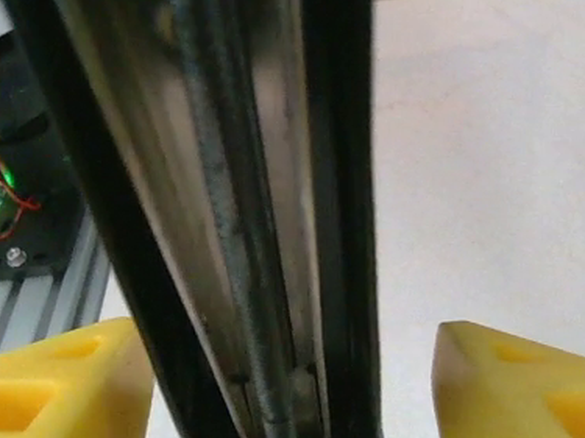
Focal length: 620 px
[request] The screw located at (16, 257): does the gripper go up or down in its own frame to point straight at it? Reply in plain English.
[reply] To aim directly at the screw located at (16, 257), the end effector must shift, in its own frame, down.
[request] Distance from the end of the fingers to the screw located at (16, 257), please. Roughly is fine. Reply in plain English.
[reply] Distance from the claw tips to the screw located at (16, 257) is estimated at 39 cm.
